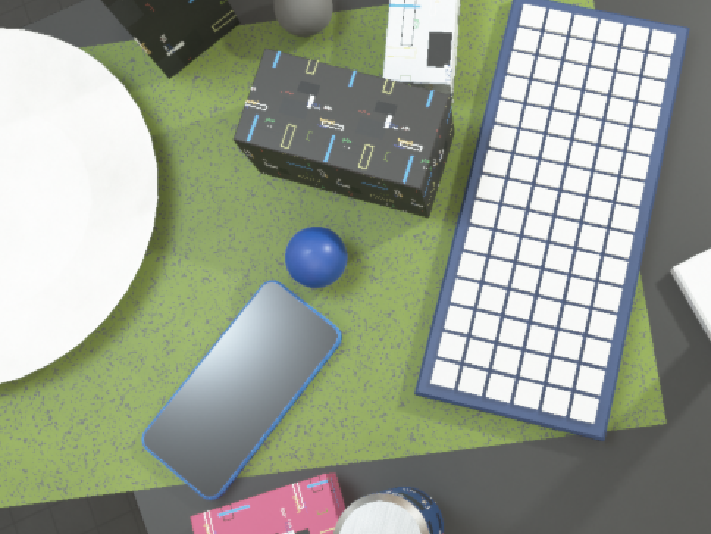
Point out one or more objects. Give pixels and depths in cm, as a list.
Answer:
- ball (316,256): 64.0 cm
- box (347,131): 61.9 cm
- phone (241,390): 66.4 cm

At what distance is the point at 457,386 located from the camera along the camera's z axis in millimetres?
637

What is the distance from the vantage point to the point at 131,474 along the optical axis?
2.206 ft

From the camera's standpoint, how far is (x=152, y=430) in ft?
2.191

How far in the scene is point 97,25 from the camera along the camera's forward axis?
746 mm

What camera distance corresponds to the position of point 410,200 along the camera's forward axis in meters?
0.641

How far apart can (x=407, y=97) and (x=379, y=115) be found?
0.85 inches

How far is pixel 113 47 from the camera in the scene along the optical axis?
740 mm

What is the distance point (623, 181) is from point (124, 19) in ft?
1.153

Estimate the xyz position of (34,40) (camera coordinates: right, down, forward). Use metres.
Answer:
(-0.237, -0.168, 0.726)

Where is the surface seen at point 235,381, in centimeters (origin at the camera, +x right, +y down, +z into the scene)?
(-8.1, 7.8, 66.6)

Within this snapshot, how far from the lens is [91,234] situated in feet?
2.313

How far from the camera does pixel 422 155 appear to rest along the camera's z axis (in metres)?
0.608
